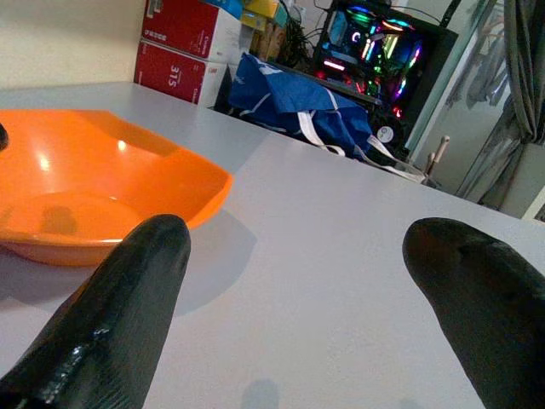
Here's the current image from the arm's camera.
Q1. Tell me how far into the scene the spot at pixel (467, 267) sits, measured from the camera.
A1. That's 7.6 centimetres.

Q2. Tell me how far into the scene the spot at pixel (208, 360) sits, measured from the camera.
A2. That's 17.7 centimetres.

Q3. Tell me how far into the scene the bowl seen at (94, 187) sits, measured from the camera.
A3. That's 28.7 centimetres.

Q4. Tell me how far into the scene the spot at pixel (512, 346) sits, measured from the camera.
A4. That's 6.6 centimetres.

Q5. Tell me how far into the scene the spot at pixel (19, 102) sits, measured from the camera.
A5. That's 43.1 centimetres.

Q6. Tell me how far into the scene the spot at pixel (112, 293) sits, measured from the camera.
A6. That's 6.2 centimetres.

